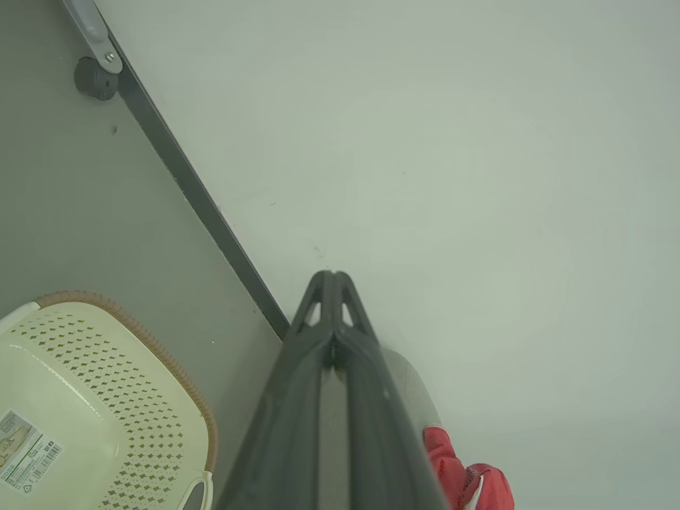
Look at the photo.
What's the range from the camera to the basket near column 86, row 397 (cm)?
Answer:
41.8cm
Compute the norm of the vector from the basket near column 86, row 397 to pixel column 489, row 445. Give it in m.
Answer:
1.031m
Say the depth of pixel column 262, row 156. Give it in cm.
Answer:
61.6cm
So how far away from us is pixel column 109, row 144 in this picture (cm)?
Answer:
54.3cm
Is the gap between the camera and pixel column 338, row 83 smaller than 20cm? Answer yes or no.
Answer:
No
